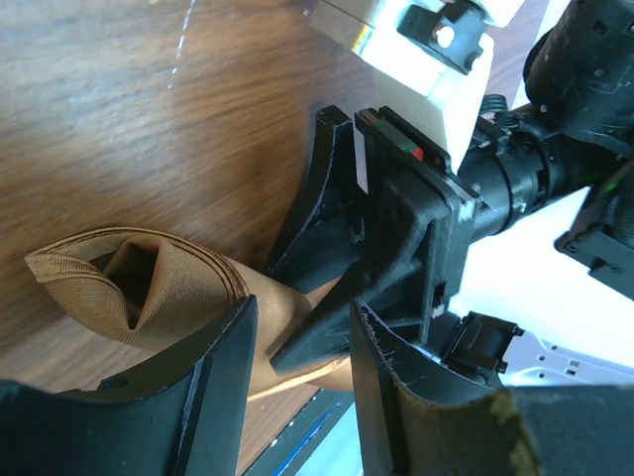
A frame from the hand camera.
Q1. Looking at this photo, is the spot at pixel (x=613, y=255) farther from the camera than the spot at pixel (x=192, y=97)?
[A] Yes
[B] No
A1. A

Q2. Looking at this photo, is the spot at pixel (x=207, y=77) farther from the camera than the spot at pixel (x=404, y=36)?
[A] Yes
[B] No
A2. A

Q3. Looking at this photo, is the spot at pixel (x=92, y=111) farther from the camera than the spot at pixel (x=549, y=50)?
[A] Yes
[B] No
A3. B

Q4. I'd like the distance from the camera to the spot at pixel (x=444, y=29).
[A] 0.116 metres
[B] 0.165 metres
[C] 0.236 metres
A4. A

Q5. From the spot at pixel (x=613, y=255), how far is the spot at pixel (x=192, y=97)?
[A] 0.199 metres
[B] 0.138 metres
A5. A

